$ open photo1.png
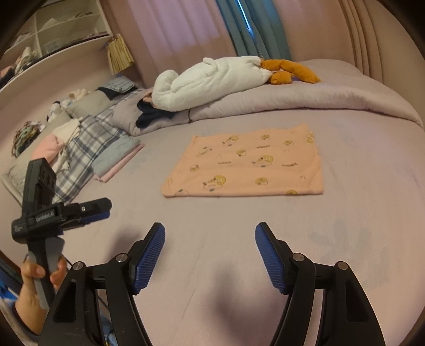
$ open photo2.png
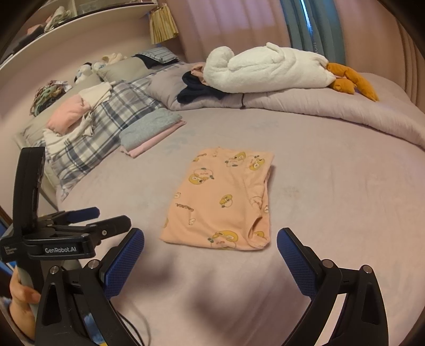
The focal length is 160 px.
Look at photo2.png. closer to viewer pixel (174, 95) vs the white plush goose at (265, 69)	white plush goose at (265, 69)
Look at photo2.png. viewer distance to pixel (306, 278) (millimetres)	62
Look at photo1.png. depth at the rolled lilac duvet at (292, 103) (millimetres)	465
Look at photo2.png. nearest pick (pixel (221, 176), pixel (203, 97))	pixel (221, 176)
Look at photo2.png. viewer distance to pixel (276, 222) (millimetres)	234
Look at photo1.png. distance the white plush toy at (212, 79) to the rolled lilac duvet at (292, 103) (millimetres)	312
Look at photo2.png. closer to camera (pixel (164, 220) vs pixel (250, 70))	pixel (164, 220)
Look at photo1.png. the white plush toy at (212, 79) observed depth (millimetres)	541
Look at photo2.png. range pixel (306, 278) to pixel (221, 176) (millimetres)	255
